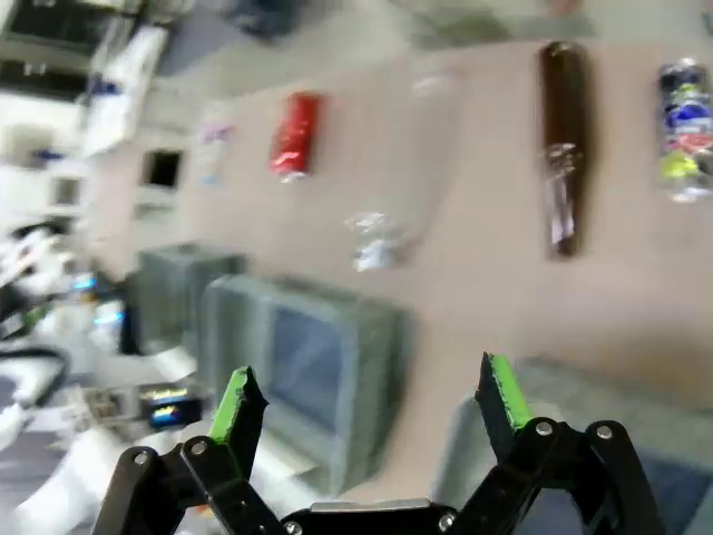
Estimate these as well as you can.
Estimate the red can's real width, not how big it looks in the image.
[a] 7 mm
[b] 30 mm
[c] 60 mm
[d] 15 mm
c
